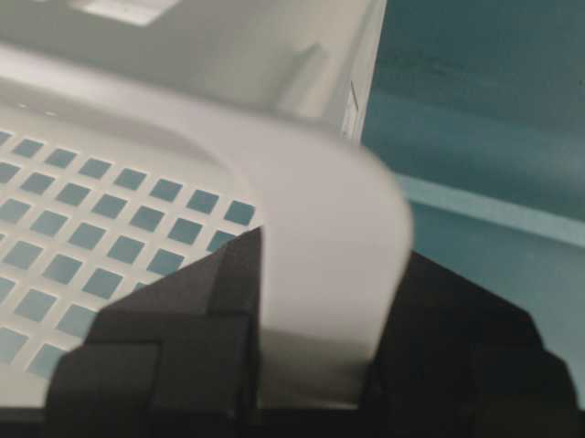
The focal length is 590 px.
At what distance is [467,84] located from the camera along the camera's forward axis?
0.806 feet

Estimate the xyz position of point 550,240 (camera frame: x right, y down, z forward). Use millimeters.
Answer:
(124, 6, 281)

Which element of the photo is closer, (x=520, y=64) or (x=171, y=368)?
(x=171, y=368)

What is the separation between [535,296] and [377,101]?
132 mm

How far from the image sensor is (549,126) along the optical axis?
0.809 ft

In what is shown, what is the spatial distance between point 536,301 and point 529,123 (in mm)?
103

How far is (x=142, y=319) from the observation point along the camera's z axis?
0.10 meters

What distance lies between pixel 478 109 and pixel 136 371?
0.677 feet

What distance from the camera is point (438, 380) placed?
0.292 feet

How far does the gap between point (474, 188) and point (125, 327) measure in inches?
8.45

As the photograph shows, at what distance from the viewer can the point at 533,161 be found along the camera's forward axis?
0.26 meters

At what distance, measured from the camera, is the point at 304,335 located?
0.10 metres

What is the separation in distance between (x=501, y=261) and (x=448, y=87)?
0.323 ft

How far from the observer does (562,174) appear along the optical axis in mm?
258

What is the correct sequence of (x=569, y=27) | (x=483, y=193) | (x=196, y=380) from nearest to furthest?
(x=196, y=380) → (x=569, y=27) → (x=483, y=193)

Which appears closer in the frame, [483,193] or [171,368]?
[171,368]

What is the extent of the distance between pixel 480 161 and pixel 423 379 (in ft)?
0.64

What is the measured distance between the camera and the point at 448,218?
29.1cm

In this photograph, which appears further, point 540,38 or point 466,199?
point 466,199

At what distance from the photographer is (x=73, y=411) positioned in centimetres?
8.1

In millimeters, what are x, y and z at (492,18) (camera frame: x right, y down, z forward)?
(78, -80, 228)

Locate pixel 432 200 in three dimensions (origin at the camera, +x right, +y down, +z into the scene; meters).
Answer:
(0.070, -0.013, 0.287)

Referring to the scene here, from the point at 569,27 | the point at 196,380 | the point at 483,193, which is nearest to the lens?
the point at 196,380
